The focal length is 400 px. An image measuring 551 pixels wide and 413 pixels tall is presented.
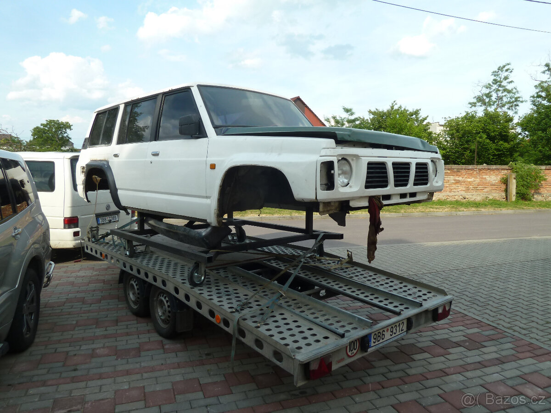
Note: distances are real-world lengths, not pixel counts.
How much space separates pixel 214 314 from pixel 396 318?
1522 mm

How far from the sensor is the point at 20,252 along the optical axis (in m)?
3.75

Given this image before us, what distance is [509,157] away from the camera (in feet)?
106

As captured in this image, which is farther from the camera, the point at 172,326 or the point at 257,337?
the point at 172,326

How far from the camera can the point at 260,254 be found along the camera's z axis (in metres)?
5.38

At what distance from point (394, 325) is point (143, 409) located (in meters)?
2.04

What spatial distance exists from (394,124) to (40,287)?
32741mm

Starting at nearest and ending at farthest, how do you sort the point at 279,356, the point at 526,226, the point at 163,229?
1. the point at 279,356
2. the point at 163,229
3. the point at 526,226

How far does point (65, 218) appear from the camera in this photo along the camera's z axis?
722cm

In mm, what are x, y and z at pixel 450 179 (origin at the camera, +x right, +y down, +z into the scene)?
(9598, -1476, 21766)

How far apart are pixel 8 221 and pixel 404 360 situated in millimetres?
3947

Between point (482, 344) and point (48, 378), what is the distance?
4.20 m

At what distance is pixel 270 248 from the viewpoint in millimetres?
5797

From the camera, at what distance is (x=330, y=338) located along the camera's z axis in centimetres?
284

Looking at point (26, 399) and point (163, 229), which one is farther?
point (163, 229)

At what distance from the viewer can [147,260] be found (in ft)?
15.8

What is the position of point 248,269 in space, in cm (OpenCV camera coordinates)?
(-33, 77, 485)

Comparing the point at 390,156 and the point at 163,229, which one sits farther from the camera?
the point at 163,229

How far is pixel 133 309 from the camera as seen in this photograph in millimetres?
4879

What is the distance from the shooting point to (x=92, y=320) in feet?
15.6

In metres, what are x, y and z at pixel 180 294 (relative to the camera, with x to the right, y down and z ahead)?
(-0.91, 0.85, 3.79)

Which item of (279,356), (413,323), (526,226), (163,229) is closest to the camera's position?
(279,356)

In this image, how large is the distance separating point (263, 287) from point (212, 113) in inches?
71.9
